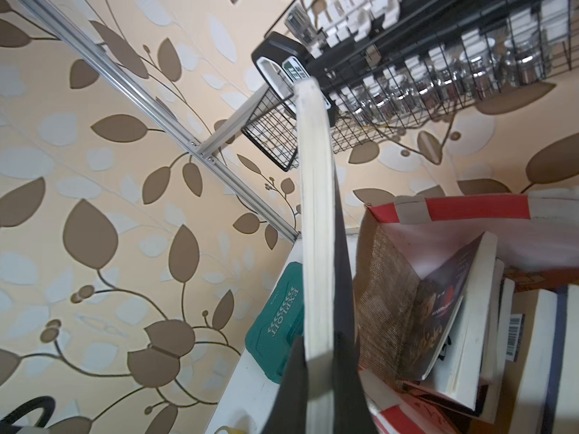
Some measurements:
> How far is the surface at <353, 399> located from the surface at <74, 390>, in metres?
0.801
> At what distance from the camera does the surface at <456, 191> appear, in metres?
0.456
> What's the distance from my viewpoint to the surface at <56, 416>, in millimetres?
589
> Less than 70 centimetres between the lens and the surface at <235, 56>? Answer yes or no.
Yes
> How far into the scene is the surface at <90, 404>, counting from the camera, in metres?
0.619
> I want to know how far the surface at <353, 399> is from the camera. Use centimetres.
6.3
